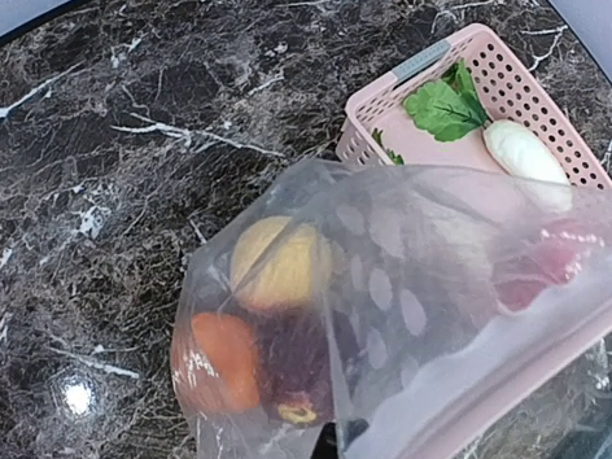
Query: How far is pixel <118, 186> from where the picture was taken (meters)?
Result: 0.384 meters
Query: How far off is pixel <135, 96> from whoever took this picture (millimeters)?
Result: 407 millimeters
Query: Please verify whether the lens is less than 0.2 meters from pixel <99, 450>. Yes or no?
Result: no
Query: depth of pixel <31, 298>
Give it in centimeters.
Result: 34.6 centimeters
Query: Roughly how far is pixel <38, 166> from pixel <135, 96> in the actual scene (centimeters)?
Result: 11.9 centimeters
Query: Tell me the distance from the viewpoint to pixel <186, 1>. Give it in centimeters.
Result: 44.3 centimeters
